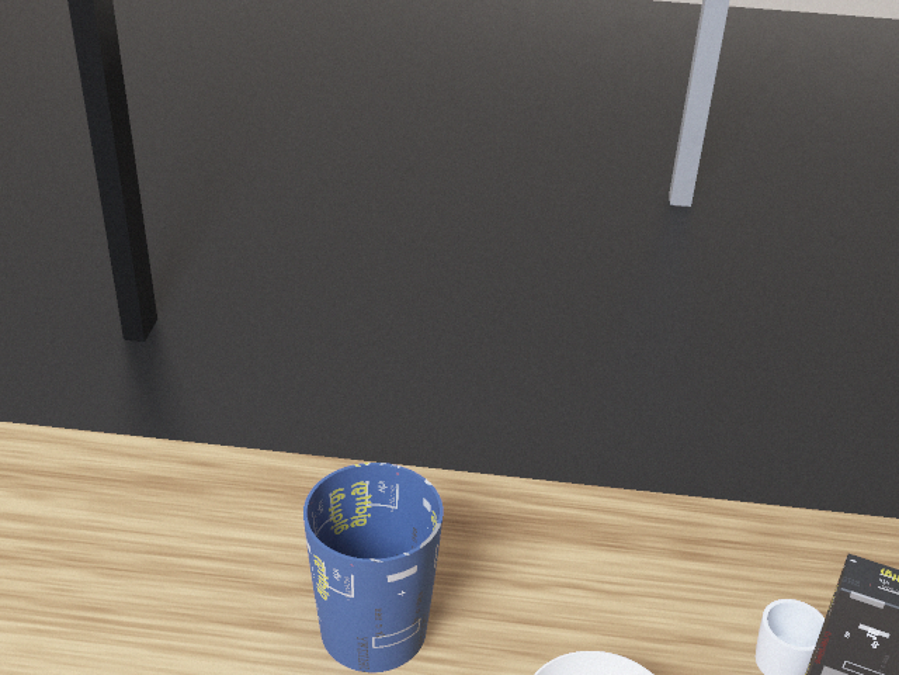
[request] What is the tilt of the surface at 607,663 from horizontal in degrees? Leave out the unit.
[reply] 75
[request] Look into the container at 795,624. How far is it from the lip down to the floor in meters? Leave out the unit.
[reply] 0.035
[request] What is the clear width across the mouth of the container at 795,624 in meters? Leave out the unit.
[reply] 0.041
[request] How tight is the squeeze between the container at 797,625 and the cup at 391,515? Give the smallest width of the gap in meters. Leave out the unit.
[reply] 0.245
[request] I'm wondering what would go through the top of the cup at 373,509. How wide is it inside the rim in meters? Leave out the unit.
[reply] 0.093
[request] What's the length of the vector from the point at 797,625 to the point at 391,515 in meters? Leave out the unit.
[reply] 0.320
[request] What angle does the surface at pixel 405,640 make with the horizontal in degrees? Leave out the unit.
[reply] 85
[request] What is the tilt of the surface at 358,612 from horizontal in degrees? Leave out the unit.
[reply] 86
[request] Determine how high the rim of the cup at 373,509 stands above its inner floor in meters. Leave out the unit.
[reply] 0.122
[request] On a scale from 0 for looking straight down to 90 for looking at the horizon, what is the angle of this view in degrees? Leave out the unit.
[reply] 54
